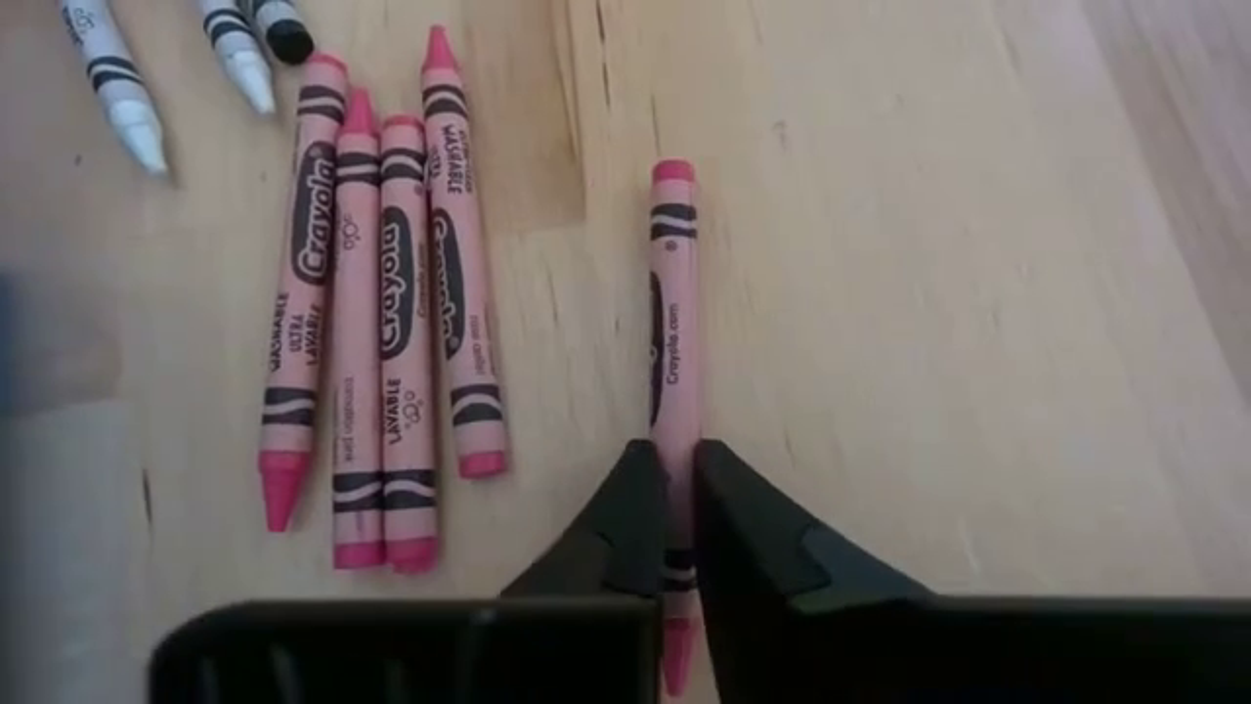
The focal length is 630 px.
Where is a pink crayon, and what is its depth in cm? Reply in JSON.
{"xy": [288, 419], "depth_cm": 11.0}
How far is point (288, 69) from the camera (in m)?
0.13
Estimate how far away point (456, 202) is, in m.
0.12
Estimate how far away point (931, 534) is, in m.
0.11
